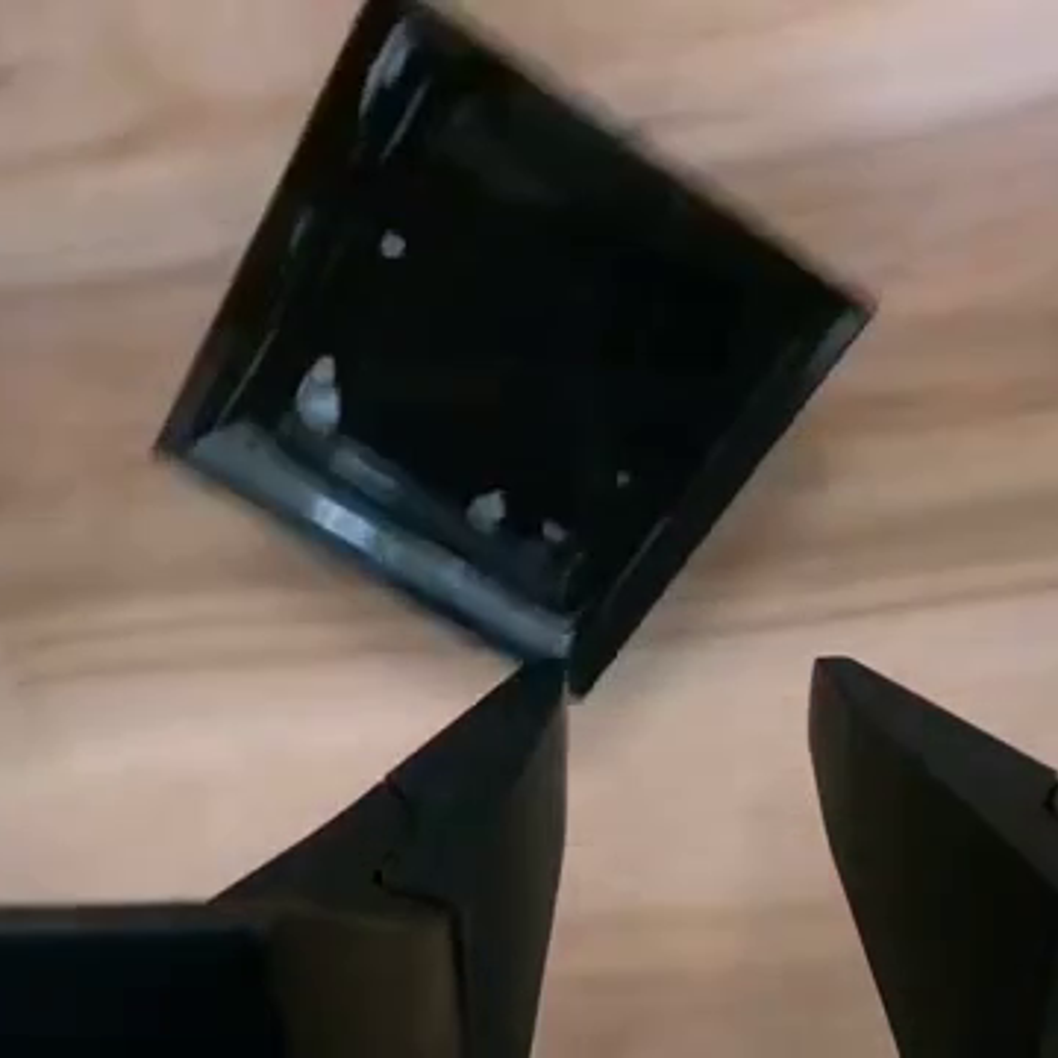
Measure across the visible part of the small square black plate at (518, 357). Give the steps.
Actual size ≈ 6.6 cm
Edge pixels: (268, 212), (740, 488)
Size in the image = sqrt((740 - 268)^2 + (488 - 212)^2) = 547 px
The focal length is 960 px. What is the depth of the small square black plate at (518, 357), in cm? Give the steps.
Depth = focal length * actual size / size in the image = 960 * 6.6 / 547 = 11.6 cm
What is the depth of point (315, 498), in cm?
12.7
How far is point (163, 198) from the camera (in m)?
0.123
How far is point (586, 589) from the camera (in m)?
0.133
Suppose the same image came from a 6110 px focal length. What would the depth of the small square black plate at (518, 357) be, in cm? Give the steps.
Depth = focal length * actual size / size in the image = 6110 * 6.6 / 547 = 73.7 cm
